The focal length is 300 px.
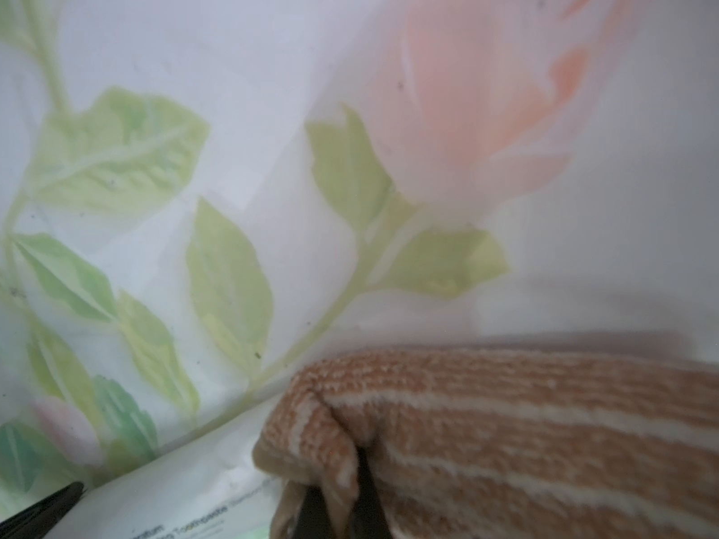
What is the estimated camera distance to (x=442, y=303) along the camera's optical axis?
0.078 meters

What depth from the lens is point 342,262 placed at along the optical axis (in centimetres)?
7.8

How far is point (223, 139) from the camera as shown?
7.0cm

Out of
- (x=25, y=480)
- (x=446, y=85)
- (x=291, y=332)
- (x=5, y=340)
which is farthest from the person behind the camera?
(x=25, y=480)

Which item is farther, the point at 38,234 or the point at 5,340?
the point at 5,340

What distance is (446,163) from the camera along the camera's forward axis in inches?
2.60

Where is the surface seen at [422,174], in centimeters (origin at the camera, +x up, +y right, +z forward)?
(1.9, 1.3, 6.8)

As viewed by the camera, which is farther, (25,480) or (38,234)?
(25,480)

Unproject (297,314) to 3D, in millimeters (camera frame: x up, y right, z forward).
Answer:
(-12, -18, 85)

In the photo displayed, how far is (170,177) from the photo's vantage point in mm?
76

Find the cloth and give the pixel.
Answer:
(545, 433)

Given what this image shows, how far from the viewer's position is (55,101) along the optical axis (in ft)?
0.239

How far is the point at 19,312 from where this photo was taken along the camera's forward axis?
4.01 inches

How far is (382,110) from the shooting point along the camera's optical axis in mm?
64

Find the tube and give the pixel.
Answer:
(187, 481)

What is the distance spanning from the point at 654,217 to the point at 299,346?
0.285 feet

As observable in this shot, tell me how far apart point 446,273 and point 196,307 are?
7.3 centimetres
